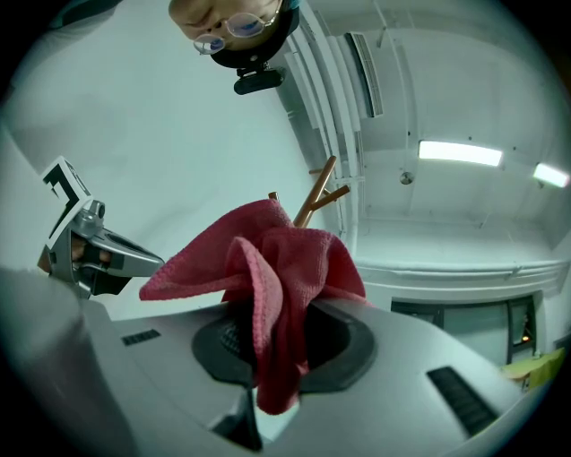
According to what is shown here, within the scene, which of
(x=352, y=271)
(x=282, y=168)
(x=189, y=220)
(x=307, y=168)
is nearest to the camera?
(x=352, y=271)

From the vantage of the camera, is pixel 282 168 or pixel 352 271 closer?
pixel 352 271

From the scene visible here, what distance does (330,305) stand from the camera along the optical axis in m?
0.079

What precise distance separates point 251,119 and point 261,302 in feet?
3.562

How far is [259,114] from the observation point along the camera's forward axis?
2.722ft

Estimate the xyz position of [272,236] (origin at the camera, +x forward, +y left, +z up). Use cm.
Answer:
(9.8, 1.0, -0.6)

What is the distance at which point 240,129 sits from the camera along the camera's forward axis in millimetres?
719

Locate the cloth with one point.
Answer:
(268,267)

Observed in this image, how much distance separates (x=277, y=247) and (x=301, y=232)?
21mm

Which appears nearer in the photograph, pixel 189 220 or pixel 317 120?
pixel 189 220

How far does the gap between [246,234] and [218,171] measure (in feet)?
2.297

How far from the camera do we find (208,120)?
0.538 metres

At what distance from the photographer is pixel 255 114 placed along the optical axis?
2.605 feet

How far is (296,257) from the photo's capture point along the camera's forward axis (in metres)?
0.094

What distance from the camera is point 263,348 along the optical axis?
68 millimetres

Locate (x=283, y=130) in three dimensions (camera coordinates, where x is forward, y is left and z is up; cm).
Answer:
(109.3, 1.7, 91.0)

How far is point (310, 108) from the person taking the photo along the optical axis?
1.118 metres

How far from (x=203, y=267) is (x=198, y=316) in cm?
4.0
